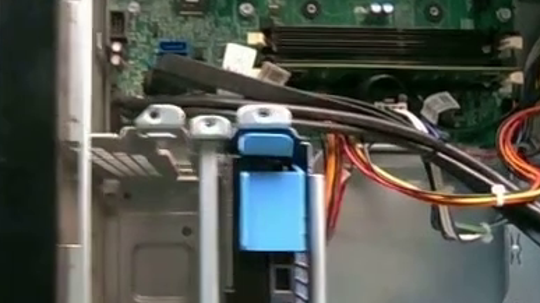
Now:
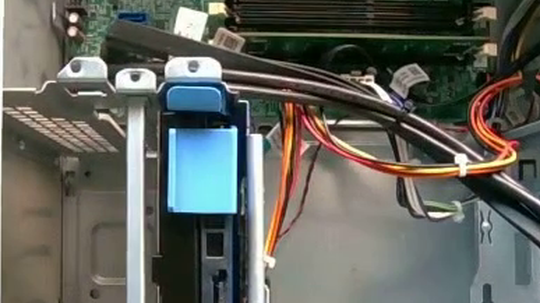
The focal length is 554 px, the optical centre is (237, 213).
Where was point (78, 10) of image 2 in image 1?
[121, 39]
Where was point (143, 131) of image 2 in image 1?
[215, 173]
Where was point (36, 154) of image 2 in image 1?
hidden
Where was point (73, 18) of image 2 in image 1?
[116, 47]
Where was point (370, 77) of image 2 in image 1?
[403, 104]
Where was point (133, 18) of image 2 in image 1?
[175, 48]
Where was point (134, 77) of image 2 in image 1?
[209, 123]
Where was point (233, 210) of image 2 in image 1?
[301, 247]
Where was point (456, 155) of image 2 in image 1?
[494, 186]
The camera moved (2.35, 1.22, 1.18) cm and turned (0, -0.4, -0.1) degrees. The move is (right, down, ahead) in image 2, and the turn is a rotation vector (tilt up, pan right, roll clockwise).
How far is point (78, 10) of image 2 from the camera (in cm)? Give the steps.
Match in image 1: (121, 39)
Lens distortion: small
Without the rotation = (121, 39) rotated by (0, 0.4, 0.1) degrees = (125, 39)
Parallax in x = 125 - 78 = 47 px
Pixels from centre = 125 - 237 = -112 px
Depth = (focal length * move right - pixels from centre * move ahead) / parallax = (554 * 2.35 - (-112) * 1.18) / 47 = (1301.9 - (-132.16)) / 47 = 1434.06 / 47 = 30.5 cm
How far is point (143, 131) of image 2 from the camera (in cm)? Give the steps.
Match in image 1: (215, 173)
Lens distortion: small
Without the rotation = (215, 173) rotated by (0, 0.4, 0.1) degrees = (219, 173)
Parallax in x = 219 - 143 = 76 px
Pixels from centre = 219 - 237 = -18 px
Depth = (focal length * move right - pixels from centre * move ahead) / parallax = (554 * 2.35 - (-18) * 1.18) / 76 = (1301.9 - (-21.24)) / 76 = 1323.14 / 76 = 17.4 cm
